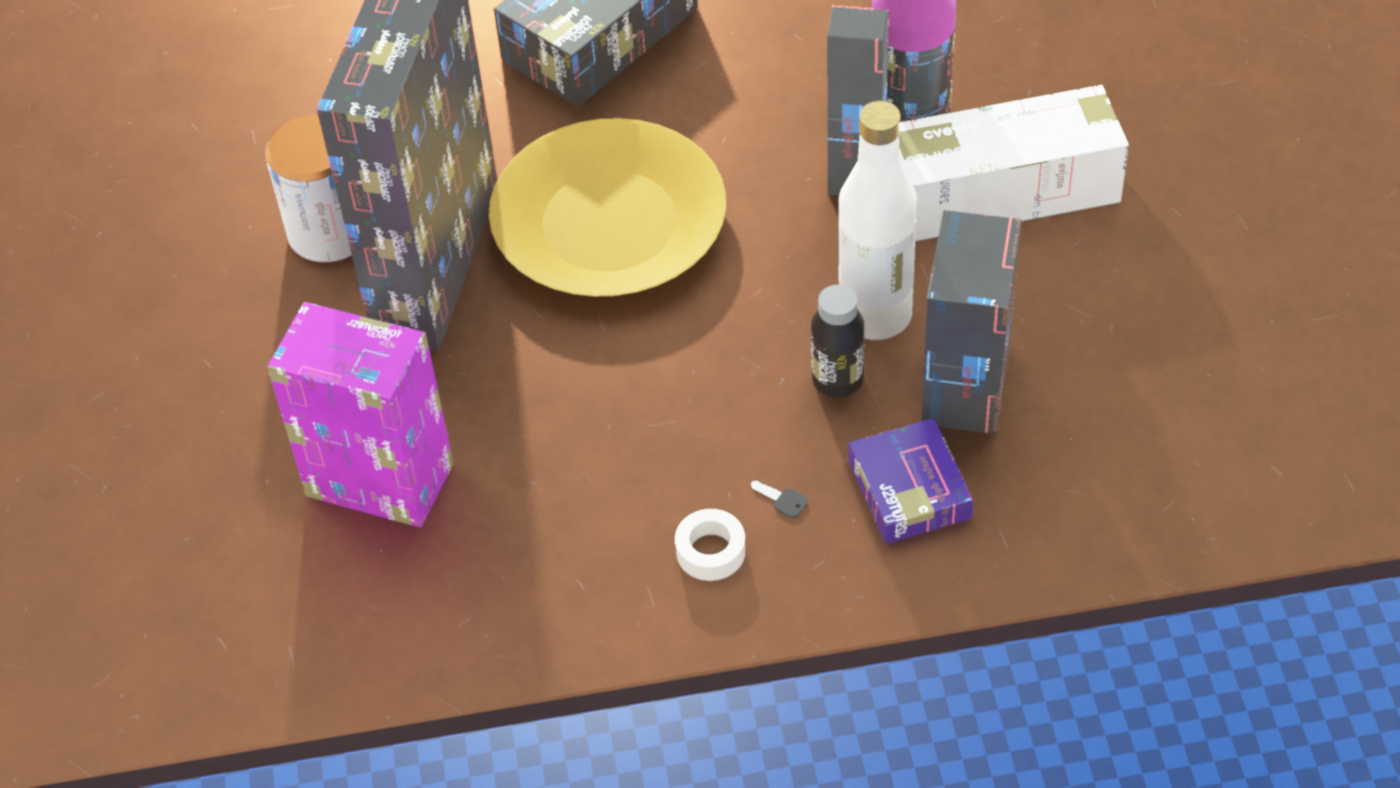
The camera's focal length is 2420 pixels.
**Question:** What's the distance from my viewpoint to pixel column 839, row 35?
a. 2 ft b. 3 ft c. 6 ft d. 1 ft
**Answer:** c

**Question:** What's the distance from my viewpoint to the box at column 410, row 157?
a. 3 ft b. 6 ft
**Answer:** b

**Question:** How far does the camera sit from the plate at column 607, row 207?
a. 3 ft b. 7 ft
**Answer:** b

**Question:** Checking: how far is pixel column 713, row 294 from my camera right now?
a. 7 ft b. 5 ft c. 3 ft
**Answer:** a

